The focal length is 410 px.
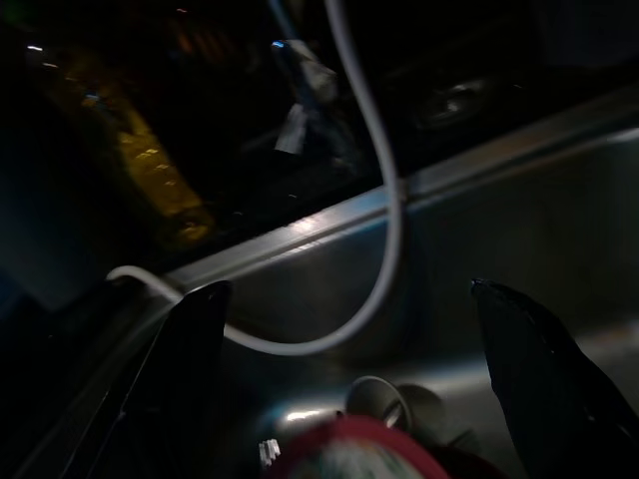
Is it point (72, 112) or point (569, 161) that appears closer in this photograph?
point (569, 161)

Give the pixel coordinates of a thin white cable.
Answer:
[393,209]

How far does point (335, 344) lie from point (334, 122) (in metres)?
0.209

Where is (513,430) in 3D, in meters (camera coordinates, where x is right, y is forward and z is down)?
(0.042, 0.087, 0.043)

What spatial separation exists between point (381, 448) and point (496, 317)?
0.791 ft

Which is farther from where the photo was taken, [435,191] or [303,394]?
[303,394]

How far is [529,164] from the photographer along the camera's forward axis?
296 millimetres

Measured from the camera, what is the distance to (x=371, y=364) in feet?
1.283

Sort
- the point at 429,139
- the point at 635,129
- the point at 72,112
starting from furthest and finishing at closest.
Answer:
1. the point at 72,112
2. the point at 429,139
3. the point at 635,129

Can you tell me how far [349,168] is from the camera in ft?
1.210

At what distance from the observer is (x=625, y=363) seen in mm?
323

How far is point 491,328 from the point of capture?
0.102 m

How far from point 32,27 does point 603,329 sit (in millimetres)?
571

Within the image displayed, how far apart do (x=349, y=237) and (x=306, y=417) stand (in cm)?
20.8

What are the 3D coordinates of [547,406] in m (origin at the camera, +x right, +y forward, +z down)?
(0.042, 0.074, 0.032)

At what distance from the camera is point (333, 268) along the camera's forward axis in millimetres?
356

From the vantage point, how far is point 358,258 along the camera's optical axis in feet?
1.144

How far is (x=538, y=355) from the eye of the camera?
77 mm
